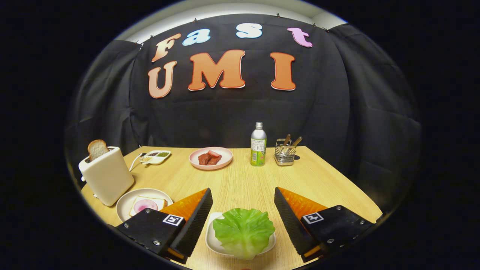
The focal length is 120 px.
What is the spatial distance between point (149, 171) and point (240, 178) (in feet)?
1.312

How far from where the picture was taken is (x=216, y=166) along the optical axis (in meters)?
0.455

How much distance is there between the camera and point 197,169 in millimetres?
469

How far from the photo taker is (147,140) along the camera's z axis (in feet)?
2.870

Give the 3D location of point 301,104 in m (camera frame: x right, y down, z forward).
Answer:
(0.352, -0.250, 0.667)

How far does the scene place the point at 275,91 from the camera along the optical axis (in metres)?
0.656

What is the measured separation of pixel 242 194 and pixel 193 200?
0.247 m

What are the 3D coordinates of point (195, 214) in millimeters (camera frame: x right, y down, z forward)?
(-41, 72, 80)

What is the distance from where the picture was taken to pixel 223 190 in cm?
33.7

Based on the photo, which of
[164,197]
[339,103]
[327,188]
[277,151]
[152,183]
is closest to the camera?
[164,197]

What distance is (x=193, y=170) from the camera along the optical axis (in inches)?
17.97

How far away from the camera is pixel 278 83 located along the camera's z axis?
63.6 centimetres

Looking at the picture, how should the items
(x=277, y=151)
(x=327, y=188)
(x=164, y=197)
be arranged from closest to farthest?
(x=164, y=197), (x=327, y=188), (x=277, y=151)

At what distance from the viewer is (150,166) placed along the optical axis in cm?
45.0

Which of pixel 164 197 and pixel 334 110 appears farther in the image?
pixel 334 110

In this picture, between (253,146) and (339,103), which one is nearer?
(253,146)

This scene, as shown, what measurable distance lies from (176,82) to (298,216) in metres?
0.931

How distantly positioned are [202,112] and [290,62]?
0.680m

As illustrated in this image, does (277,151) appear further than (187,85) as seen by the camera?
No

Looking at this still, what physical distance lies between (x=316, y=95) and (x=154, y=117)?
119.2 cm

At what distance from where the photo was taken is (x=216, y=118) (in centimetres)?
73.3

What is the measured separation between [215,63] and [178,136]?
623 millimetres

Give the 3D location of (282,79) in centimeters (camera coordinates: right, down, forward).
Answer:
(22.9, -41.6, 62.5)
